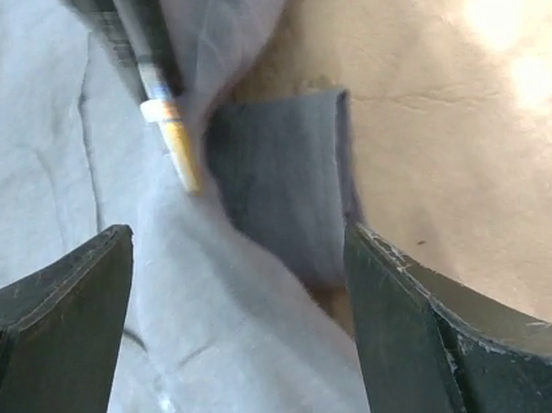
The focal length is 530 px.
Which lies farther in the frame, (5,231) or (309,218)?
(5,231)

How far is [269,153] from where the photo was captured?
23.7cm

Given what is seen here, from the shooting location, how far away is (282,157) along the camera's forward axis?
0.233 meters

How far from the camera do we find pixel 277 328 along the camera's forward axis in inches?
8.10

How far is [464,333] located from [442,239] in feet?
0.472

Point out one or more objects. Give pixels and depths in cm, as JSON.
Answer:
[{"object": "brooch", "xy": [173, 133], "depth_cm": 13.4}, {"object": "shirt", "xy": [5, 112], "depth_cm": 34.7}]

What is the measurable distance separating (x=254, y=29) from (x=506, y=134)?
10.9 cm

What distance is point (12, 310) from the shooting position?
0.273ft

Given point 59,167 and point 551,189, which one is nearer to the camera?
point 551,189

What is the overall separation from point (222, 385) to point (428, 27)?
6.88 inches

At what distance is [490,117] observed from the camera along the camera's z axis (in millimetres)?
206

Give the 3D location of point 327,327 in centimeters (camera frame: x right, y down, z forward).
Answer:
(1.9, 4.6, 20.5)

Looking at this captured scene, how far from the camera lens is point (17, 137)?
338 mm

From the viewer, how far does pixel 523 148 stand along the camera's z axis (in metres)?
0.200

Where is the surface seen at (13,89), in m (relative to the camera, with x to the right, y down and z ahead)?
(-0.182, -0.081, 0.347)

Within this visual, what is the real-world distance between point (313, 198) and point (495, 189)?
70 mm

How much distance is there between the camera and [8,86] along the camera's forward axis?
349mm

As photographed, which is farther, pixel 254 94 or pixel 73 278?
pixel 254 94
